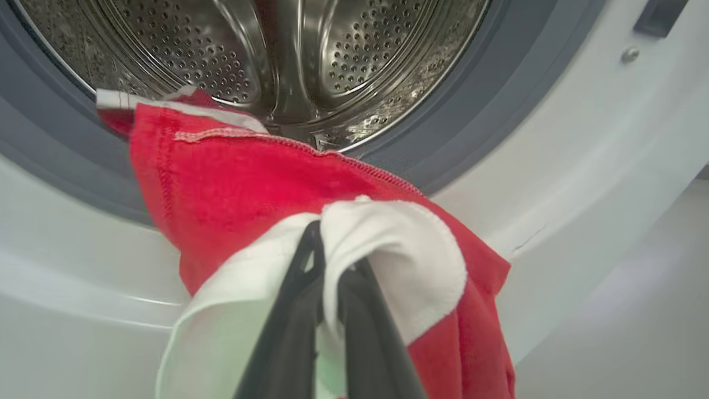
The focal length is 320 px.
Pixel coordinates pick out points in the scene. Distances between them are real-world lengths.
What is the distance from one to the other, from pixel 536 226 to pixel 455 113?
0.317 feet

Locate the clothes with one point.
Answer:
(250, 184)

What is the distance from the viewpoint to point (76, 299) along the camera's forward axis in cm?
19.7

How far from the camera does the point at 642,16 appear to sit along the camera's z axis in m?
0.151

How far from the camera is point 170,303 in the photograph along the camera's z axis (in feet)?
0.736

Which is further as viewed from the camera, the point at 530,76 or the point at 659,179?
the point at 659,179

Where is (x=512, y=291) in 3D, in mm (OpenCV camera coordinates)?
(124, 72, 265)

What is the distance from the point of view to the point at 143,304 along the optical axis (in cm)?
21.5

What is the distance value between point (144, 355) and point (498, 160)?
292mm

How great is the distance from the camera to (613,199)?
0.210 m

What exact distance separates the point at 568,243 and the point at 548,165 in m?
0.070

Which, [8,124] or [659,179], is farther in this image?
[659,179]

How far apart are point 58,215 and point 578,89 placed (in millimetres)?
297

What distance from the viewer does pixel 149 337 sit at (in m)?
0.228

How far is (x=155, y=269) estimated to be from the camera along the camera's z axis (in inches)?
8.10

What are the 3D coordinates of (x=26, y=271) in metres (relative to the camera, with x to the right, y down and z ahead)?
(-0.206, 0.046, 0.180)

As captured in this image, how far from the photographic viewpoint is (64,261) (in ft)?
0.610
